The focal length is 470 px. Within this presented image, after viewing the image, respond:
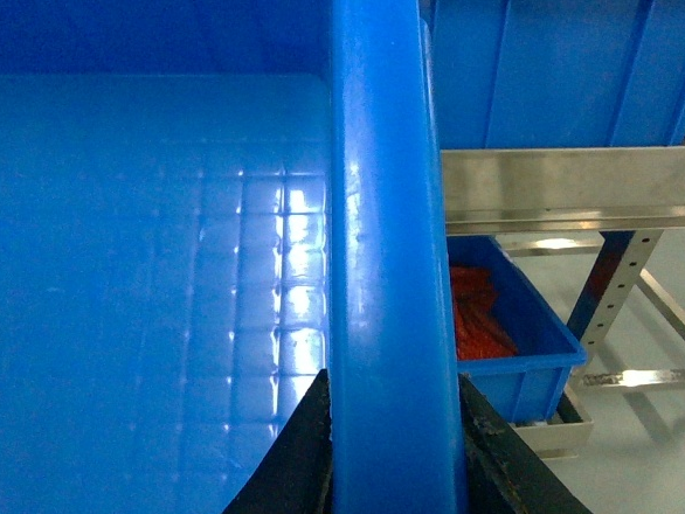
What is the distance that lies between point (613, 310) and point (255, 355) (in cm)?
85.0

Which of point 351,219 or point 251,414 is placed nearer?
point 351,219

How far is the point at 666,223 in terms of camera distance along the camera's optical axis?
1.860 feet

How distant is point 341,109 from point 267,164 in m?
0.181

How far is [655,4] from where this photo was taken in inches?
17.23

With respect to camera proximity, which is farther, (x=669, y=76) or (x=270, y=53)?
(x=669, y=76)

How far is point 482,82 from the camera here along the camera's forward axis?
47.8cm

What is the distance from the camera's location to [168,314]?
0.232 metres

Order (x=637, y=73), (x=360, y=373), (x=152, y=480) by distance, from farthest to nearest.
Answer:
1. (x=637, y=73)
2. (x=152, y=480)
3. (x=360, y=373)

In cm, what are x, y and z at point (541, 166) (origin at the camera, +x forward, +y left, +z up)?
(52.9, -22.2, 10.1)

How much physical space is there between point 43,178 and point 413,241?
251 mm

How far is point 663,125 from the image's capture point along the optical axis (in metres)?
0.520

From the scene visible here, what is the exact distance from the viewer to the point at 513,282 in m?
0.969

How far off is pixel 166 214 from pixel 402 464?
21.5 centimetres

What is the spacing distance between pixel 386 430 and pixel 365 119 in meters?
0.051

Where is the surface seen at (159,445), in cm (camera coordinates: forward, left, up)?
(21.1, 8.3, -8.6)

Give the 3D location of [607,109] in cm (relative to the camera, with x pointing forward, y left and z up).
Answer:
(50.5, -28.1, 15.7)

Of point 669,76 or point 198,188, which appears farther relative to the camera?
point 669,76

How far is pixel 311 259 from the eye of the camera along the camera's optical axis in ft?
0.795

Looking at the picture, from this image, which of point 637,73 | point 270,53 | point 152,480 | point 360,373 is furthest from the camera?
point 637,73

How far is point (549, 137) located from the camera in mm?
524

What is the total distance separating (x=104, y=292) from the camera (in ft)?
0.769
